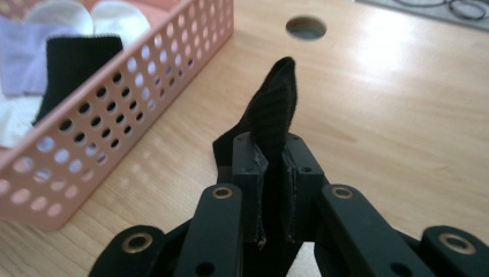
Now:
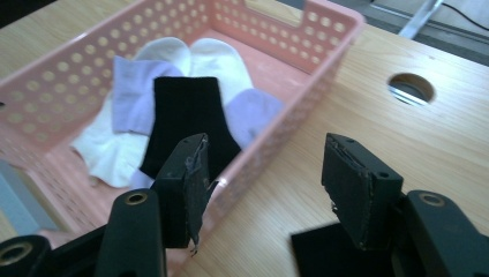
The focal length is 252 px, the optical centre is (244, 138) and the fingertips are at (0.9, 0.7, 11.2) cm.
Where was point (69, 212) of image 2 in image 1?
out of view
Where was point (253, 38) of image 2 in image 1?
out of view
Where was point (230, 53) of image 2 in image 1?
[133, 15]
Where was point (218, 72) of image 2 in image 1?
[121, 31]
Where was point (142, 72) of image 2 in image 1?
[35, 35]
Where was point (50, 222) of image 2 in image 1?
out of view
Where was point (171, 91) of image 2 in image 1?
[66, 51]
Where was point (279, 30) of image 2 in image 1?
out of view
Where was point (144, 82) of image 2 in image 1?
[38, 45]
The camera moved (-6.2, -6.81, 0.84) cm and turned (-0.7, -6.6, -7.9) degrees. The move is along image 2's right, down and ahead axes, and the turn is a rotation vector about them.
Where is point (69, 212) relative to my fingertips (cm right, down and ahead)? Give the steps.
Match in image 1: out of view, so can't triangulate
Depth: about 19.4 cm
Right of the camera: about -13.6 cm
Down from the camera: about 5.8 cm
From the fingertips = (right, down, depth) - fingertips = (-13.6, 5.8, 19.4) - (0.9, 0.7, 11.2) = (-14.5, 5.1, 8.2) cm
Would closing now pinch that exact spot? no
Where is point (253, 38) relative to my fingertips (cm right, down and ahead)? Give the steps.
Match in image 1: out of view, so can't triangulate
Depth: about 32.5 cm
Right of the camera = (x - centre x) * depth / focal length = (253 - 244) * 32.5 / 252 = 1.2 cm
Down from the camera = (y - centre y) * depth / focal length = (38 - 138) * 32.5 / 252 = -12.9 cm
From the fingertips = (right, down, depth) - fingertips = (1.2, -12.9, 32.5) - (0.9, 0.7, 11.2) = (0.3, -13.6, 21.3) cm
Would closing now pinch that exact spot? no
